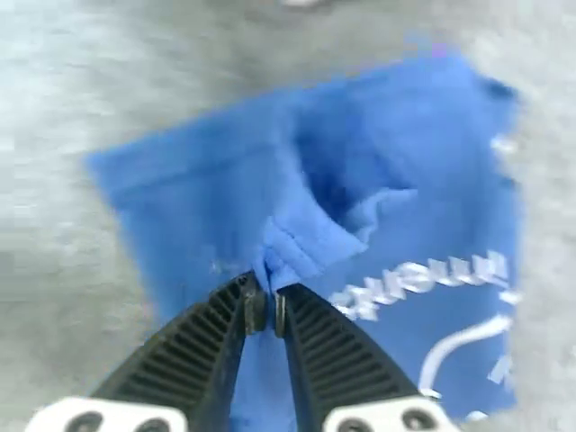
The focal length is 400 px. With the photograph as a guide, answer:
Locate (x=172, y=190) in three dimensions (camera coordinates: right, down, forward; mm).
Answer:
(-50, -11, 164)

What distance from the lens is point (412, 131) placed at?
159mm

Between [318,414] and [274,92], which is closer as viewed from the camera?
[318,414]

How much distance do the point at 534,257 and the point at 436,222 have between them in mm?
69

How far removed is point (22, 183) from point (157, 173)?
59mm

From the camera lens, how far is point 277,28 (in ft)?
0.528

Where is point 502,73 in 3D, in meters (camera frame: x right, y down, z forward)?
(0.088, -0.061, 0.173)

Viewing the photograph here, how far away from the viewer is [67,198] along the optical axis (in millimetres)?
173

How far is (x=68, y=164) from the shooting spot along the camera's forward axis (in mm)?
169

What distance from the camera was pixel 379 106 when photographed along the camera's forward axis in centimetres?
15.7

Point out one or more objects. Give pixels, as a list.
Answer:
- blue shirt (396, 172)

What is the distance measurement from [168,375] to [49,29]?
0.142 metres

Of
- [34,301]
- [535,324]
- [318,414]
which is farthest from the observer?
[535,324]

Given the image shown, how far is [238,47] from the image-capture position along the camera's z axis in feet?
0.531

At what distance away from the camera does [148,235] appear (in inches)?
6.63

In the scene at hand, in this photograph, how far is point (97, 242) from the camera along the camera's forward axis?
0.588 ft

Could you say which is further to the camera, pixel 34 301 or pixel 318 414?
pixel 34 301
